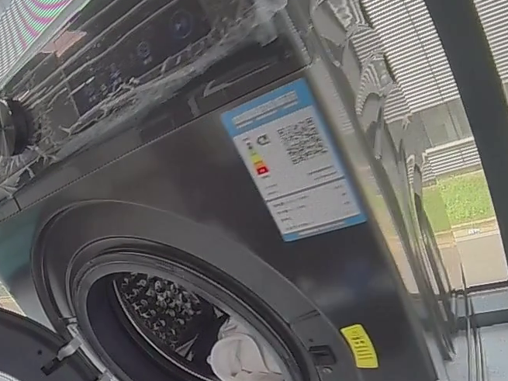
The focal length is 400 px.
In a mirrored copy of this image, which would be further left, the round knob near (10, 125) or the sticker near (279, 133)?
a. the sticker b. the round knob
-> a
Would a robot be mistaken if it reported that the round knob near (10, 125) appears right of the sticker near (279, 133) in the camera image?
a. yes b. no
-> a
